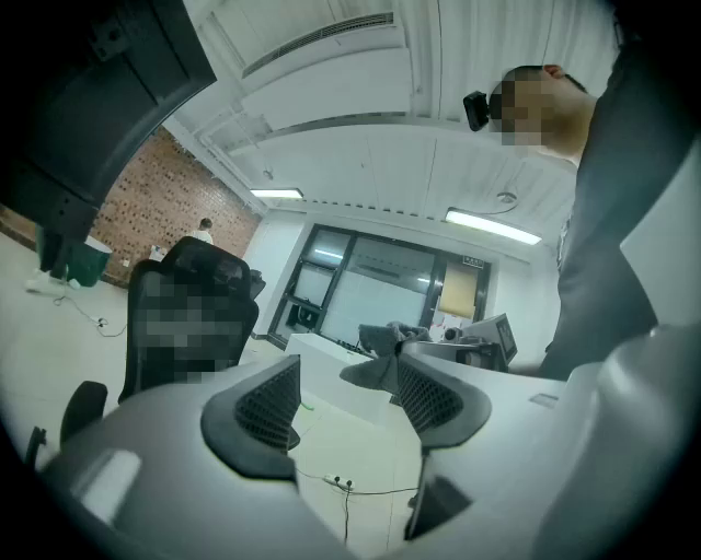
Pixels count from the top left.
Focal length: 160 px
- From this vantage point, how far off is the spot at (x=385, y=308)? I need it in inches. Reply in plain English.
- From the viewpoint of this photo, the spot at (x=385, y=308) is 110.4 in away.
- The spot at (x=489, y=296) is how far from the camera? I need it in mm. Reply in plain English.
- From where the picture was taken, the spot at (x=489, y=296) is about 2288 mm away.
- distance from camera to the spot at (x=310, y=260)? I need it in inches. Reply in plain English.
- The camera sees the spot at (x=310, y=260) at a depth of 135.3 in.
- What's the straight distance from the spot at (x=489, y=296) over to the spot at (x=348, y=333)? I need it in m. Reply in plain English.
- Measured in 3D, the distance from the spot at (x=489, y=296) to the spot at (x=348, y=333) is 2.494 m.
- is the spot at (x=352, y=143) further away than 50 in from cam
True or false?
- True.
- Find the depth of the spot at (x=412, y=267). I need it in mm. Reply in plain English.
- The spot at (x=412, y=267) lies at roughly 2926 mm from the camera.
